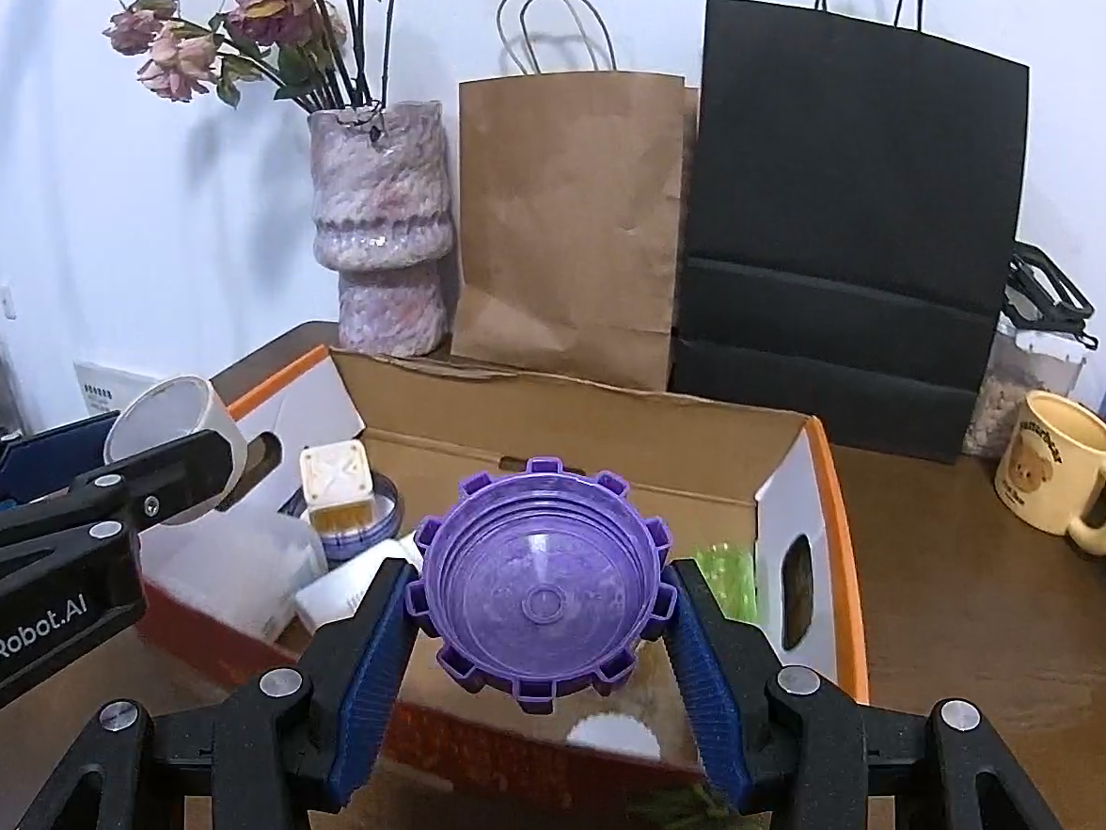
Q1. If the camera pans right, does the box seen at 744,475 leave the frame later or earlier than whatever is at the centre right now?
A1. later

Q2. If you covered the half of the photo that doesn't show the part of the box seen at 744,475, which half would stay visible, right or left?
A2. right

